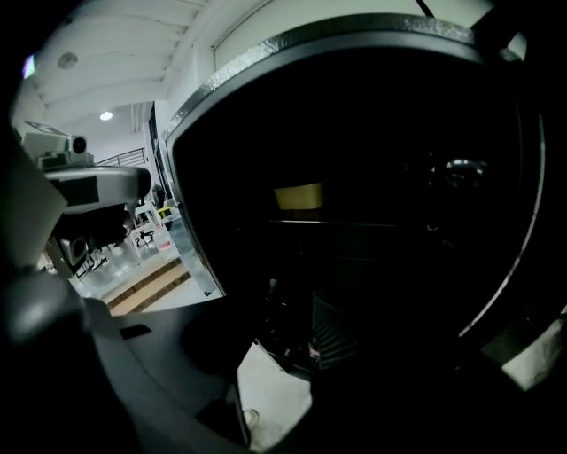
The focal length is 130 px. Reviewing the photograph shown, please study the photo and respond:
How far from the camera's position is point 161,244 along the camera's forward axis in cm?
141.6

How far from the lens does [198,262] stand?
1.093 metres

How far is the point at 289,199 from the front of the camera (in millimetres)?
258

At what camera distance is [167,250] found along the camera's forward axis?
4.847ft

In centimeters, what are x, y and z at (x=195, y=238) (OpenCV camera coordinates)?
(-10.8, 1.6, 14.3)

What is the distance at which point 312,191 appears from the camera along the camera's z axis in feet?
0.764

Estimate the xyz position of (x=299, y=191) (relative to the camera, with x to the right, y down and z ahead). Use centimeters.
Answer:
(2.6, -6.3, 24.2)

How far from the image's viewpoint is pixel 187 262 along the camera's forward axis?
101.3 centimetres

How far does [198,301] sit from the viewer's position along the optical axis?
1.118m

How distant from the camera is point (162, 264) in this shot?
1.419 m

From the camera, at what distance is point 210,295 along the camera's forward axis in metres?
1.187
